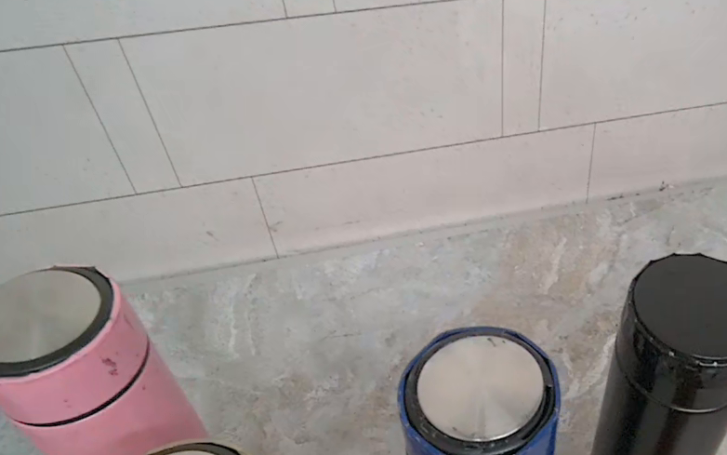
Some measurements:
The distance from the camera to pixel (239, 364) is 55.0 cm.
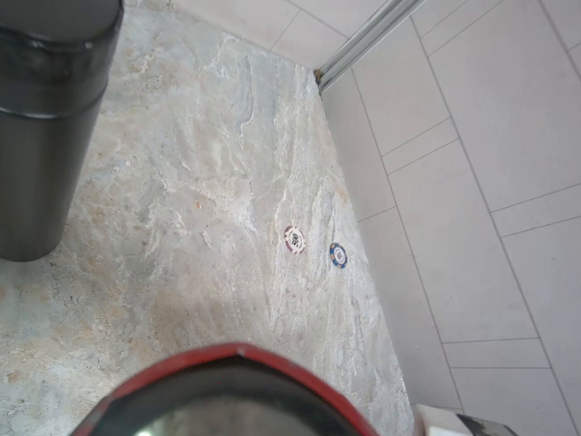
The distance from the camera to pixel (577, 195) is 45.4 cm.
